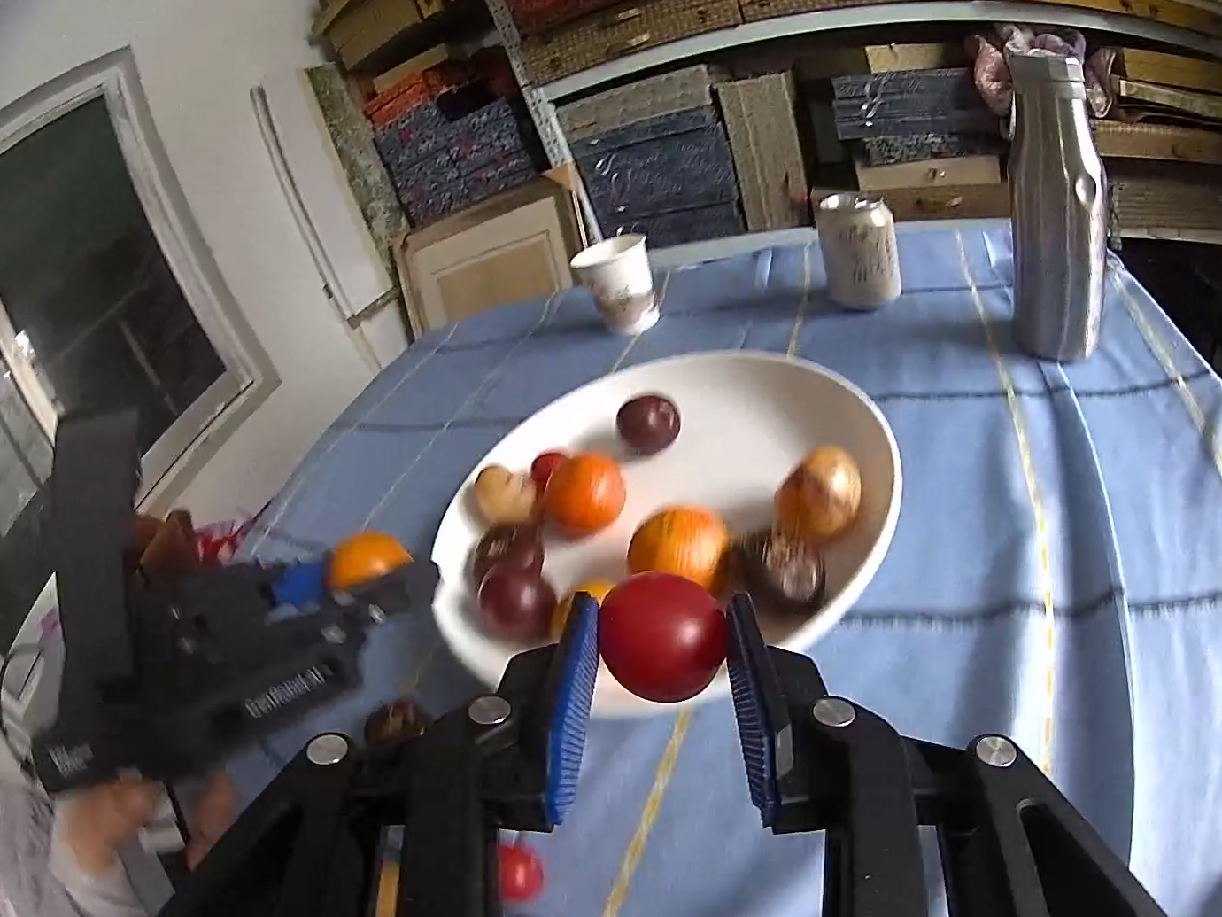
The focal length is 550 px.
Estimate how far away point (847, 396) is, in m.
0.292
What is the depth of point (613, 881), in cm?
16.7
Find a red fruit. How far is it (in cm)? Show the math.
Position in the image: (662, 633)
Edge pixels: (626, 688), (694, 584)
Size in pixels = √((694 − 626)² + (688 − 584)²) = 124 px
True size ≈ 2.7 cm
Depth = focal length × true size ÷ size in pixels = 550 × 2.7 ÷ 124 = 12.0 cm
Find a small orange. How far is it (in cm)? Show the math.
Position in the image: (583, 496)
Edge pixels: (557, 523), (616, 464)
Size in pixels = √((616 − 557)² + (523 − 464)²) = 83 px
True size ≈ 4.5 cm
Depth = focal length × true size ÷ size in pixels = 550 × 4.5 ÷ 83 = 29.8 cm
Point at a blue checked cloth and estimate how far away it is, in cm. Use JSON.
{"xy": [1105, 580], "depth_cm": 18.1}
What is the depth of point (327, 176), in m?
1.213
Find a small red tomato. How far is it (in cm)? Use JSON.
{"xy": [520, 868], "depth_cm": 16.2}
